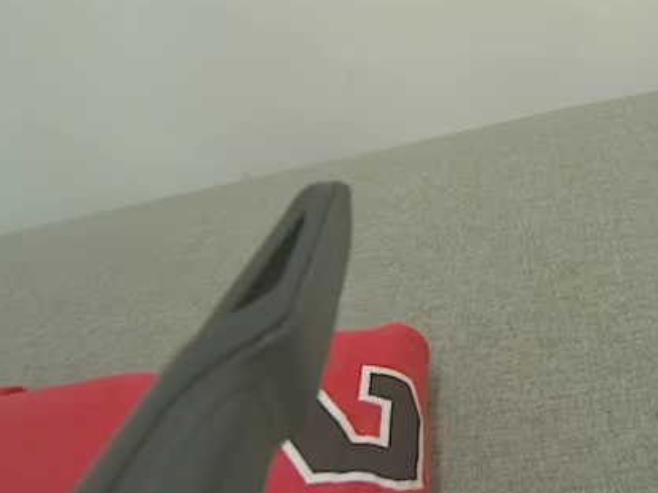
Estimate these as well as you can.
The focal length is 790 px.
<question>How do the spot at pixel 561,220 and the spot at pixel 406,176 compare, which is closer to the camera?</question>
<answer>It's the spot at pixel 561,220.</answer>
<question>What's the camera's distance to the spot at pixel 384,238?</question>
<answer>Close to 37 cm.</answer>
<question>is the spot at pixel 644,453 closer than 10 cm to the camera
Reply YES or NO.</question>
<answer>NO</answer>
